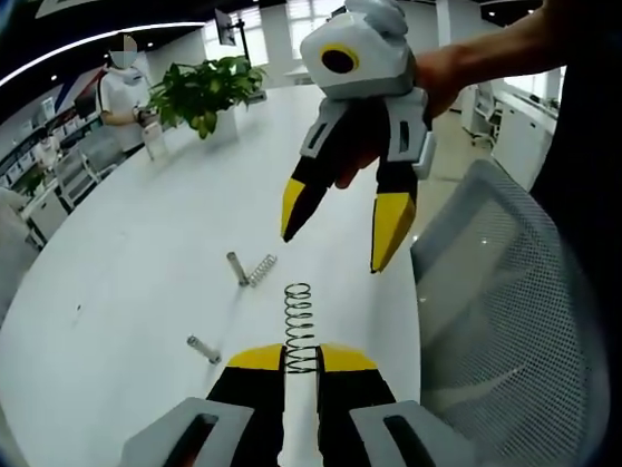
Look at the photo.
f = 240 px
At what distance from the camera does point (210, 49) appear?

About 3913 mm

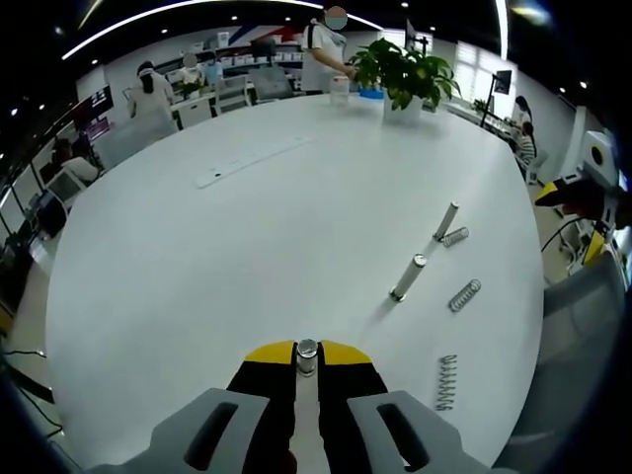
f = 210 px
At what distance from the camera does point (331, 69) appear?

About 1043 mm

